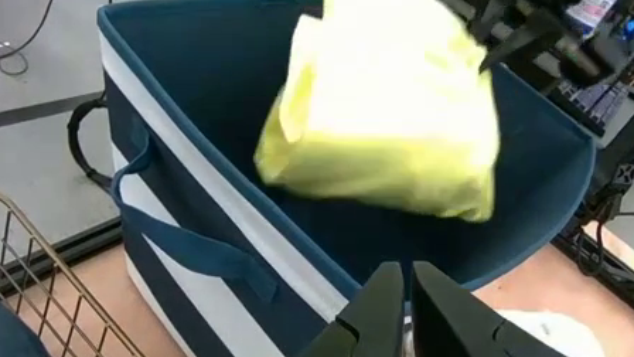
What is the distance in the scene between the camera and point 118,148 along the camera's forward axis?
0.35 metres

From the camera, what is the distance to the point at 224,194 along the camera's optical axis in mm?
252

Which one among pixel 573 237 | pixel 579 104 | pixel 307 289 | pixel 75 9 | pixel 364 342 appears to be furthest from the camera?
pixel 75 9

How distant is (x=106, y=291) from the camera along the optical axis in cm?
45.3

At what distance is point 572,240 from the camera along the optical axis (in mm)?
759

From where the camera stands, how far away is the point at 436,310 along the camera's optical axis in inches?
3.06

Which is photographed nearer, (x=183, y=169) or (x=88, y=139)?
(x=183, y=169)

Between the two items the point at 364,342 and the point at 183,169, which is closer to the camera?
the point at 364,342

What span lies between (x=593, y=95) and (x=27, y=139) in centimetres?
189.7

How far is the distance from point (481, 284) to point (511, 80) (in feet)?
1.06

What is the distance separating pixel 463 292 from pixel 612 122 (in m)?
1.20

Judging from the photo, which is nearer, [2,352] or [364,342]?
[364,342]

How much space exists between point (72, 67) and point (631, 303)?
7.516ft

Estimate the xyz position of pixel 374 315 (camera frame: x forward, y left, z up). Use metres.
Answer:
(0.075, -0.010, -0.023)

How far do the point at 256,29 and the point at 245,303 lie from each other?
25.4 cm

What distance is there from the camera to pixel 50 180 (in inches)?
66.40

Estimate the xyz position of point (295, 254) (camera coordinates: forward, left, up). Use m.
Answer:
(0.225, 0.010, -0.037)

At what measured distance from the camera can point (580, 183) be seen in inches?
15.18

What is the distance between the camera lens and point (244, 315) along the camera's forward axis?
29.6 cm

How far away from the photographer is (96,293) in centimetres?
44.8

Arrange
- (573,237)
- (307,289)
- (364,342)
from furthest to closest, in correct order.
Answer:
(573,237) > (307,289) > (364,342)

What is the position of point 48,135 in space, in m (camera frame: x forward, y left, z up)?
(1.834, 1.009, 0.161)

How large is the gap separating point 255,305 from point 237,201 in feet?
0.24
